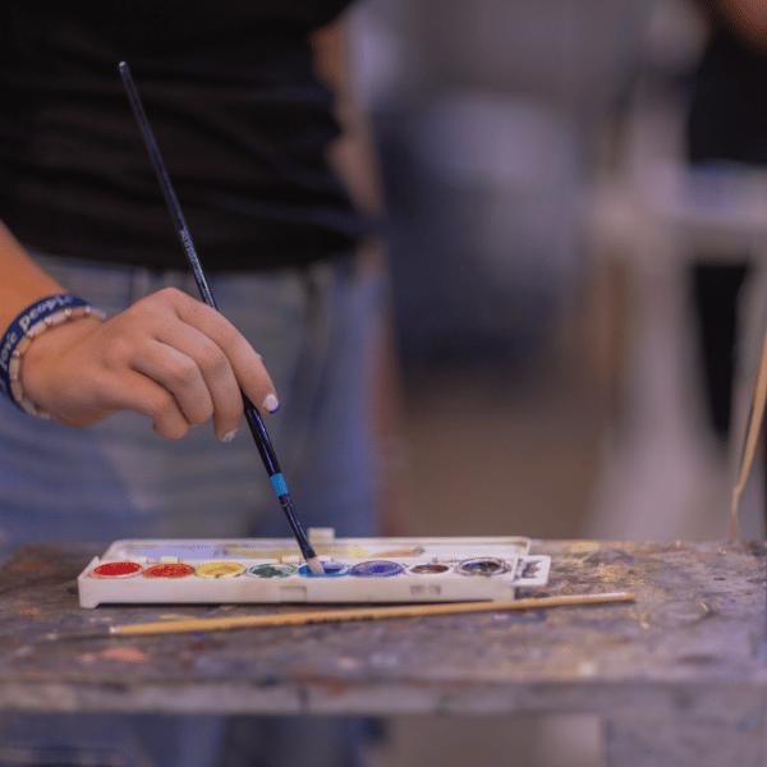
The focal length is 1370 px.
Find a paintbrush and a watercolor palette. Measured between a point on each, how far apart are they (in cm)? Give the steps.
Paintbrush: pixel (341, 618), depth ≈ 51.2 cm
Watercolor palette: pixel (301, 586), depth ≈ 52.9 cm
Gap across the image ≈ 1.9 cm
Depth gap = 52.9 - 51.2 = 1.7 cm
Distance = √(gap across the image² + depth gap²) = √(1.9² + 1.7²) = 2.5 cm
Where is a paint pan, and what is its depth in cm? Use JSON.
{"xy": [482, 566], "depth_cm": 53.8}
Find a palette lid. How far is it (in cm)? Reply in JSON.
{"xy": [321, 547], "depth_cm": 57.7}
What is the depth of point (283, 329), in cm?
78.8
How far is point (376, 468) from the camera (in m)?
0.849
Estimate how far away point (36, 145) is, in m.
0.710
